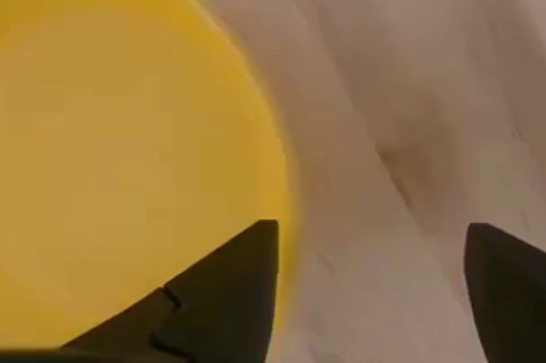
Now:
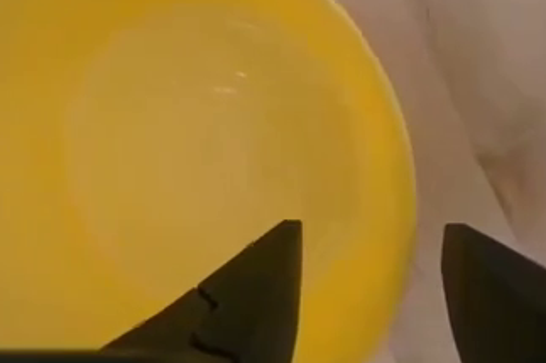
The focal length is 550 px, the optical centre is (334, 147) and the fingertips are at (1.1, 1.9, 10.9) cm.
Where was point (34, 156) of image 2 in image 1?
out of view
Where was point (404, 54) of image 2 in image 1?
[303, 55]
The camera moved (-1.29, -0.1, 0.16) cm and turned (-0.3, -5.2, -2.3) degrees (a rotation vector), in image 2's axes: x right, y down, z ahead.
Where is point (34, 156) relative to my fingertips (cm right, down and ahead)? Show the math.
Match in image 1: out of view, so can't triangulate
Estimated depth ≈ 12.9 cm
Right of the camera = (x − centre x) × depth ÷ focal length = (34 − 334) × 12.9 ÷ 550 = -7.0 cm
Down from the camera = (y − centre y) × depth ÷ focal length = (156 − 147) × 12.9 ÷ 550 = 0.2 cm
Offset = (right, down, depth) − fingertips = (-7.0, 0.2, 12.9) − (1.1, 1.9, 10.9) = (-8.1, -1.7, 2.0) cm
Would the fingertips close on that exact spot? no
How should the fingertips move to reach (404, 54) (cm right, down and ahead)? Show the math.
Match in image 1: (303, 55)
Lens distortion: small
With the camera's turn undone = (303, 55) rotated by (0.3, 5.2, 2.3) degrees = (357, 52)
Parallax in x = 357 − 404 = -47 px
Pixels from centre = 357 − 334 = 23 px
Depth = (focal length × move right − pixels from centre × move ahead) ÷ parallax = (550 × (-1.29) − 23 × 0.16) ÷ (-47) = (-709.5 − 3.68) ÷ (-47) = -713.18 ÷ (-47) = 15.2 cm
Right of the camera = (x − centre x) × depth ÷ focal length = (404 − 334) × 15.2 ÷ 550 = 1.9 cm
Down from the camera = (y − centre y) × depth ÷ focal length = (54 − 147) × 15.2 ÷ 550 = -2.6 cm
Offset = (right, down, depth) − fingertips = (1.9, -2.6, 15.2) − (1.1, 1.9, 10.9) = (0.8, -4.5, 4.3) cm
Would the fingertips close on that exact spot? no
